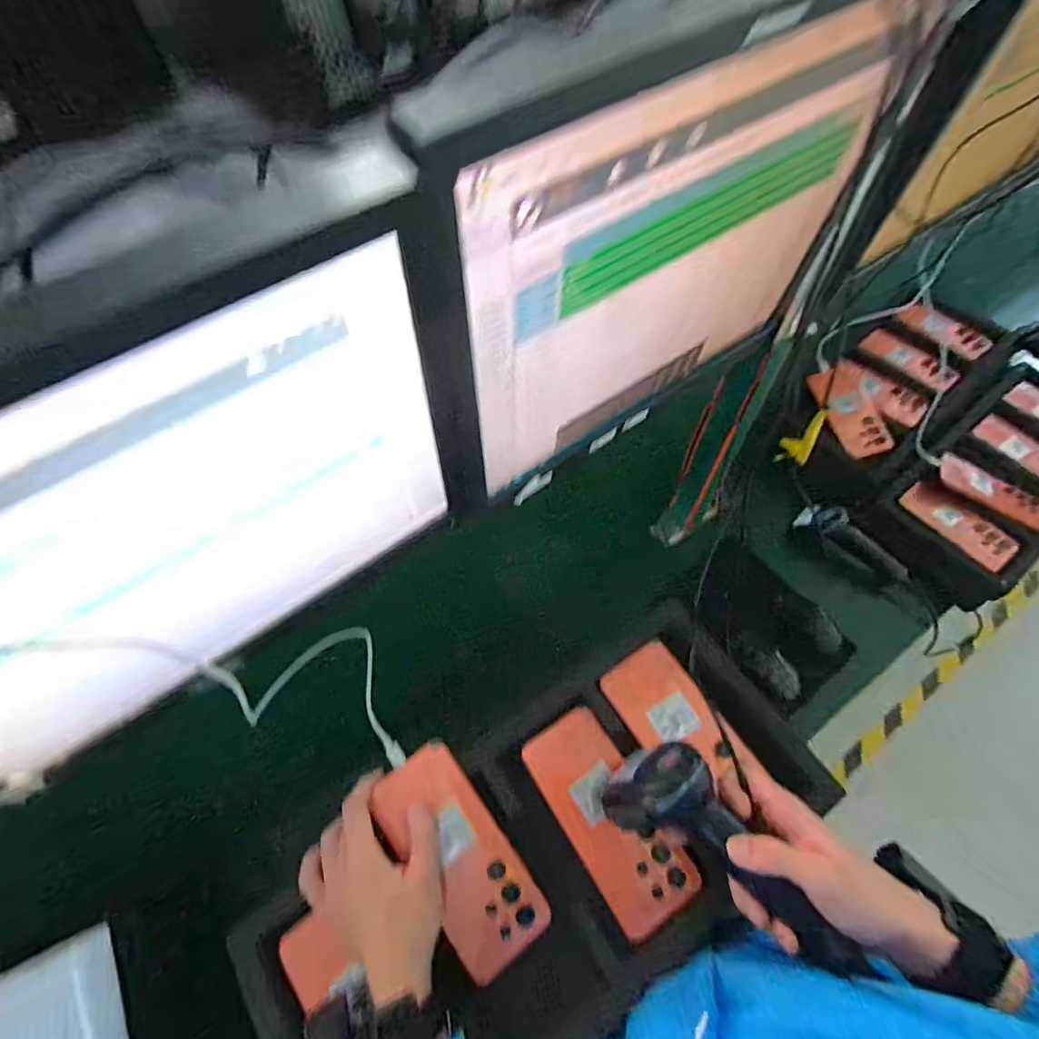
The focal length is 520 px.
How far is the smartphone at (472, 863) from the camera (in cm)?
43.9
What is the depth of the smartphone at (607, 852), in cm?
45.9
